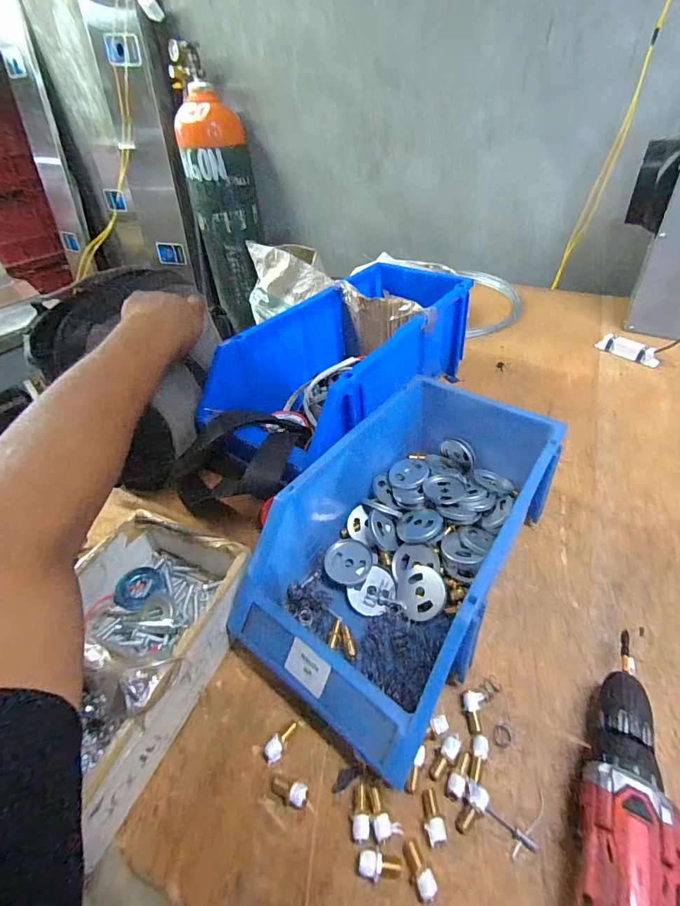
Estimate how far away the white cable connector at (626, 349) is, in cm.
79.0
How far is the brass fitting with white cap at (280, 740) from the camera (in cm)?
31.9
